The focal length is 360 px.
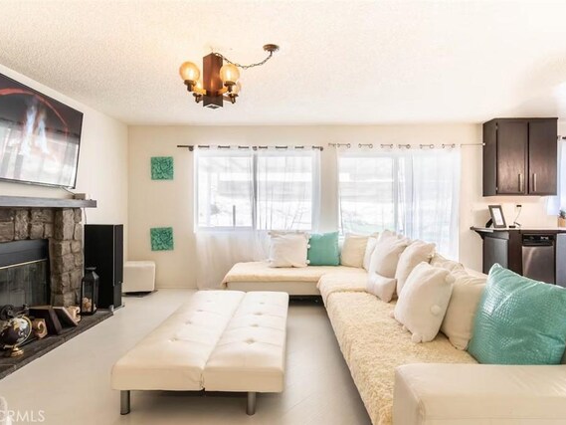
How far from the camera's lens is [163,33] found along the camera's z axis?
2519 mm

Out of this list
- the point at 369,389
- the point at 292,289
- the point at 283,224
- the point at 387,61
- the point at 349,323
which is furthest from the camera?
the point at 283,224

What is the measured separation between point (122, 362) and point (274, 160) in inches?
145

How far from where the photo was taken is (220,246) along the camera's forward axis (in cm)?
526

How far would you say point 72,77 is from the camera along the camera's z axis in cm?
341

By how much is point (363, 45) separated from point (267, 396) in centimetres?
253

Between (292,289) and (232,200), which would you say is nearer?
(292,289)

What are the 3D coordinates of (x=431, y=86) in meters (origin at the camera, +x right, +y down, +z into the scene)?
(1.49, -1.27, 3.55)

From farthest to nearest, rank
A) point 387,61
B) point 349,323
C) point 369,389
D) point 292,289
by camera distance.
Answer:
point 292,289 > point 387,61 > point 349,323 > point 369,389

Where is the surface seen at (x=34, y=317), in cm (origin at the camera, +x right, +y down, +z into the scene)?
(-217, 91, 320)

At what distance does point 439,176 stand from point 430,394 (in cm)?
453

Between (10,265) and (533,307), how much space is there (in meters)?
3.78

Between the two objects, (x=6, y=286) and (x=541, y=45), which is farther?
(x=6, y=286)

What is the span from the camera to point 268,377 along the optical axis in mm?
1894

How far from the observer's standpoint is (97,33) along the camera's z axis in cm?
254

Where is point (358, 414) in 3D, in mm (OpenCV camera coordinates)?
(429, 1141, 2005)

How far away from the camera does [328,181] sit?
5.25 metres

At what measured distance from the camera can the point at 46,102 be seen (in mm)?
3356

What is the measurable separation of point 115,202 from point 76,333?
217cm

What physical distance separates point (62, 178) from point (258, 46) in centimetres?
244

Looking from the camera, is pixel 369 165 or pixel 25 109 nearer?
pixel 25 109

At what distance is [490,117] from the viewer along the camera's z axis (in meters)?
4.86

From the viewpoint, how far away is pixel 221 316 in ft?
8.98
